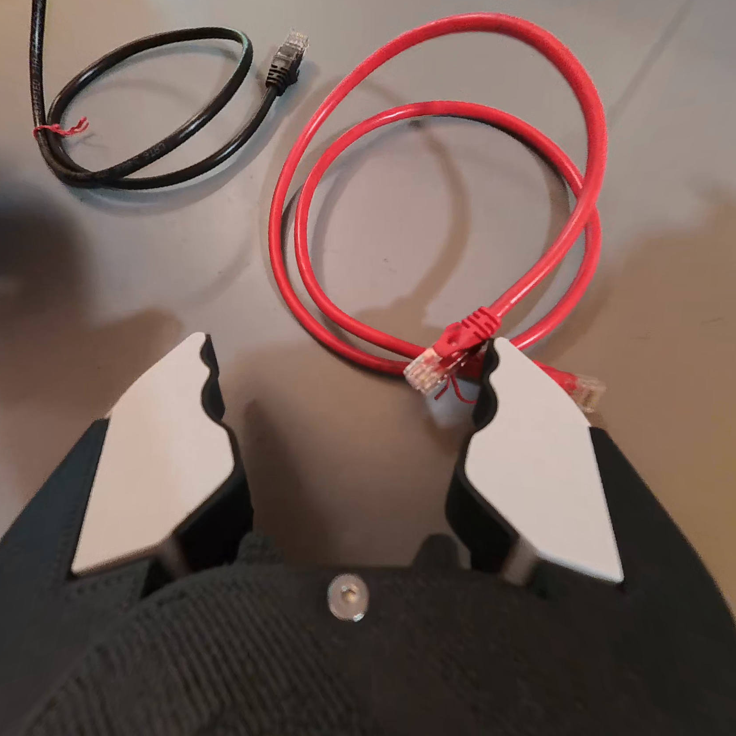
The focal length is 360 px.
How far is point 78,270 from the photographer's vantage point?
17.8cm

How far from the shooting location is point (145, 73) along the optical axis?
0.692 feet

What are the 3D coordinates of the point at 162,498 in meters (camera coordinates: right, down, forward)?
(-0.039, 0.024, 0.067)

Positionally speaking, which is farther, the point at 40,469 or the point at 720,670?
the point at 40,469

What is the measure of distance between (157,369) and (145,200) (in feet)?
0.47

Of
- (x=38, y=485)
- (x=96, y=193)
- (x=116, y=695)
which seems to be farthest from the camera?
(x=96, y=193)

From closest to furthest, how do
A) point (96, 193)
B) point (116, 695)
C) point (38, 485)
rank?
point (116, 695) < point (38, 485) < point (96, 193)

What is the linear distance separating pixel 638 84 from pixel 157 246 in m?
0.27

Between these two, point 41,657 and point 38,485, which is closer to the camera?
point 41,657

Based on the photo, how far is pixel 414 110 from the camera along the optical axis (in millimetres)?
183

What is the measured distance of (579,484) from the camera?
7.6 centimetres

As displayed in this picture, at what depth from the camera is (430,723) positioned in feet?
0.14

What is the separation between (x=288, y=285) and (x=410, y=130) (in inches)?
4.43

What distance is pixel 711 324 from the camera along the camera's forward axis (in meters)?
0.15

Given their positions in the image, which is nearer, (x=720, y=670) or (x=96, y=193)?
(x=720, y=670)

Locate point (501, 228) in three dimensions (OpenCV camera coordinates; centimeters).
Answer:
(6.4, -6.8, 17.2)

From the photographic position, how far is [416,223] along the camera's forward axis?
17.5 centimetres

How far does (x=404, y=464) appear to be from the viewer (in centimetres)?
14.8

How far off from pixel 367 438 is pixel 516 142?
0.17m

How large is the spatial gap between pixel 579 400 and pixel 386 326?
0.08 meters

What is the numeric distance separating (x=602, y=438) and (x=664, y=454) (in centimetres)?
8.3

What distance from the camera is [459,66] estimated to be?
0.651 ft

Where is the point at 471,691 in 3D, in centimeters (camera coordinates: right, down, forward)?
(1.2, 3.8, 4.5)
